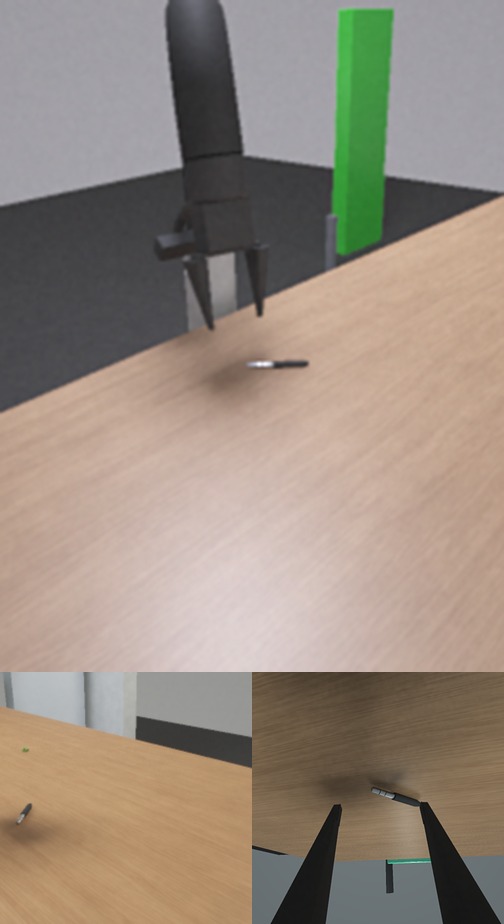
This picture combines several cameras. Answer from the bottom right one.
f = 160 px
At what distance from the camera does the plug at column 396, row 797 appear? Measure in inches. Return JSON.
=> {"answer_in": 7.5}
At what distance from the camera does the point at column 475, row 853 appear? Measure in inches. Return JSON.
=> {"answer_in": 21.2}
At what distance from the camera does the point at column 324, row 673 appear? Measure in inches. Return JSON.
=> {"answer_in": 3.5}
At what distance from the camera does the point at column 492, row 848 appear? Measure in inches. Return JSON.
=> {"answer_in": 18.7}
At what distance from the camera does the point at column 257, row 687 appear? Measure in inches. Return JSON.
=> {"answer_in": 3.7}
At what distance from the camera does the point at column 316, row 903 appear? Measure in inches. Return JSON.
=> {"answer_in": 3.1}
